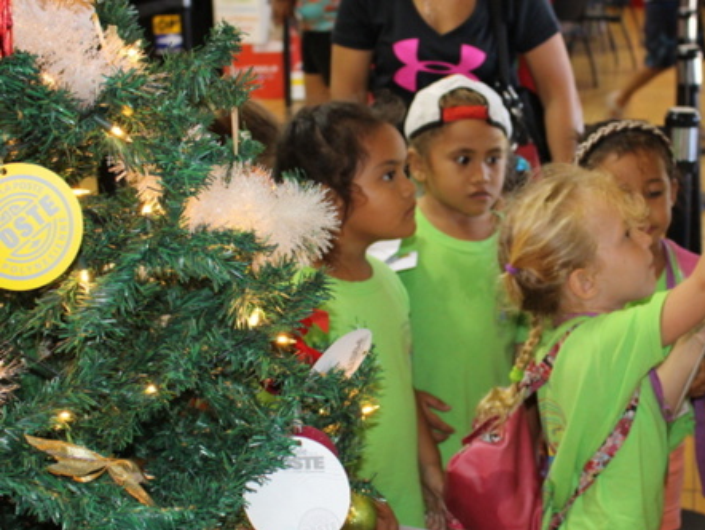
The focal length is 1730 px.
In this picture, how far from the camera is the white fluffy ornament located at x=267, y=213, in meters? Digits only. 1.81
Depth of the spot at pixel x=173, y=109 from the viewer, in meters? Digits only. 1.72
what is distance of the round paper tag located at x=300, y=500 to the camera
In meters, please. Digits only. 1.80
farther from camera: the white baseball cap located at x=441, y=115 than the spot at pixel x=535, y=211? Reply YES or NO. YES
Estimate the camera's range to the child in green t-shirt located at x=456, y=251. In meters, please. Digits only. 2.72
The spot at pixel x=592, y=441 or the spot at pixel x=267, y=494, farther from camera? spot at pixel x=592, y=441
